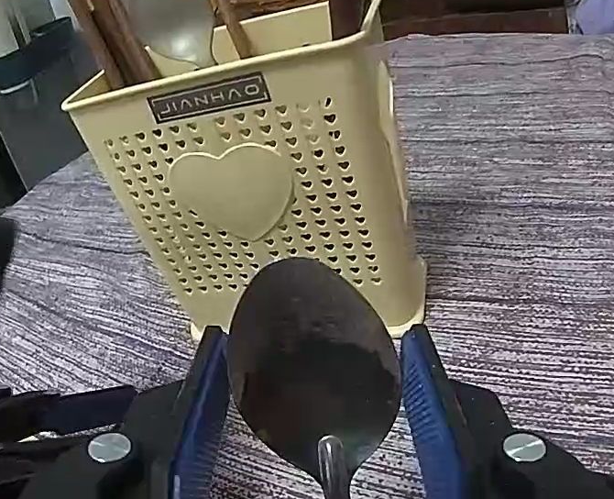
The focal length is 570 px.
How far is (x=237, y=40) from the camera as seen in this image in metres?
0.258

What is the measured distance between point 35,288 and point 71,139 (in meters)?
0.783

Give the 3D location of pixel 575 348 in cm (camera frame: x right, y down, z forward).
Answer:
(12.4, 4.8, 23.9)

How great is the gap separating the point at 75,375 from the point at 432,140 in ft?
1.012

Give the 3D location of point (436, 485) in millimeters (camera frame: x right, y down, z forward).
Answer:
(21, 40, 86)

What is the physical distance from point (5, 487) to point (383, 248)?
0.198 m

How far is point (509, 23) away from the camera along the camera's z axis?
2.166 feet

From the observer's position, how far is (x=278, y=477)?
234 millimetres

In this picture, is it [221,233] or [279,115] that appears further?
[221,233]

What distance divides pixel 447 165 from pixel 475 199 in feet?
0.168

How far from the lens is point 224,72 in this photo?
205 mm

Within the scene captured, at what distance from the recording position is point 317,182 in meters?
0.231

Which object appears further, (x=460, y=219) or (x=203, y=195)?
(x=460, y=219)

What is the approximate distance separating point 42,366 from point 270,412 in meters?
0.277

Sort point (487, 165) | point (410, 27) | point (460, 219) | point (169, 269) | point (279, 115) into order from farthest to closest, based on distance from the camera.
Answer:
point (410, 27)
point (487, 165)
point (460, 219)
point (169, 269)
point (279, 115)

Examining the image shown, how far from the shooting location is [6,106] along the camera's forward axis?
93.2cm

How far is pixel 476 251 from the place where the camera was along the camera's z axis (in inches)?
12.34

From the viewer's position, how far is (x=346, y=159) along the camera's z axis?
221mm

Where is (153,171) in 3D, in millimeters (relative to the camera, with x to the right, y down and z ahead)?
(-69, -34, 244)

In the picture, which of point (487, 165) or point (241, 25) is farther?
point (487, 165)

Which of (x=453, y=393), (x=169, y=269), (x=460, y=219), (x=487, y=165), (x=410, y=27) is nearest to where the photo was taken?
(x=453, y=393)

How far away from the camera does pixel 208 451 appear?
3.87 inches

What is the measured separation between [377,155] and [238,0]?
2.532 feet
